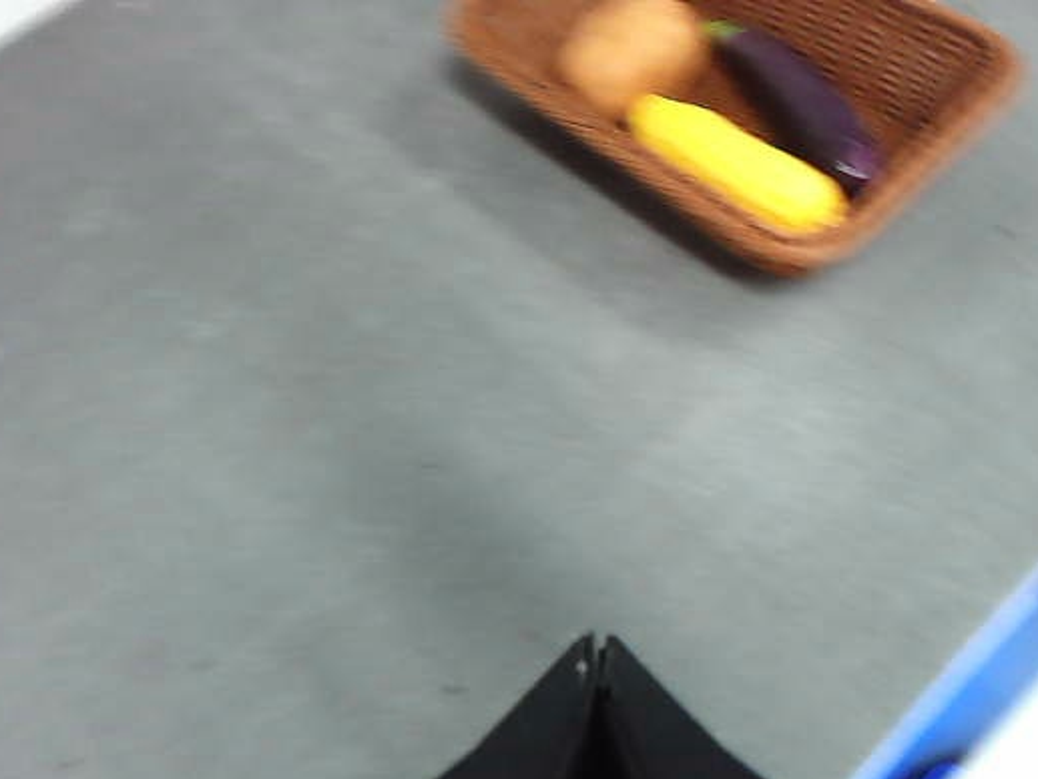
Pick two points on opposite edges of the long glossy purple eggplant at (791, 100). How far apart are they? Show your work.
Physical size ≈ 4.0 cm
Opposite edges: (770, 119), (821, 74)
Size in pixels = √((821 - 770)² + (119 - 74)²) = 68 px
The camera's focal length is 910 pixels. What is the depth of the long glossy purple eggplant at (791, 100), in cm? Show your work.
Depth = focal length × physical size / size in pixels = 910 × 4.0 / 68 = 53.5 cm
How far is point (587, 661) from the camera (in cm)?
11.9
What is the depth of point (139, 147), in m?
0.617
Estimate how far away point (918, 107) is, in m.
0.537
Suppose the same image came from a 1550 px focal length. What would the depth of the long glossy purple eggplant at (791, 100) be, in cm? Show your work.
Depth = focal length × physical size / size in pixels = 1550 × 4.0 / 68 = 91.2 cm
